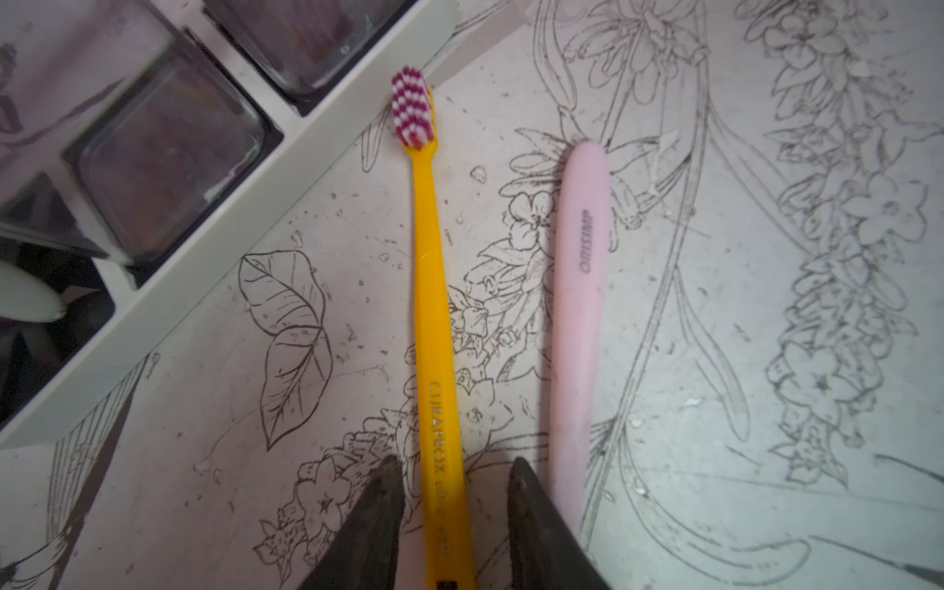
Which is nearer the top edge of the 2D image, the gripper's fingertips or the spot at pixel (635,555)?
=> the gripper's fingertips
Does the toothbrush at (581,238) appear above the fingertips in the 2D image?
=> yes
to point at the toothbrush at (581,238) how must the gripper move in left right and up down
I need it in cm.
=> right: 3.7cm, up: 5.6cm
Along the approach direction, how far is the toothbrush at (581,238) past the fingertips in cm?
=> about 3.2cm
